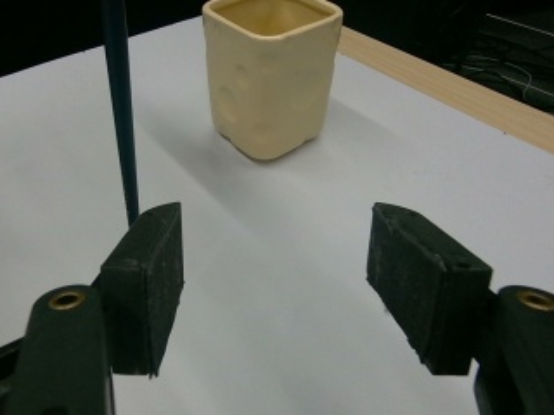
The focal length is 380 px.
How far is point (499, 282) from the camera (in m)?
0.24
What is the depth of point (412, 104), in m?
0.38
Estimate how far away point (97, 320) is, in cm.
6.2
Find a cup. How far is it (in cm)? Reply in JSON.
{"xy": [272, 38], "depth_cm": 23.3}
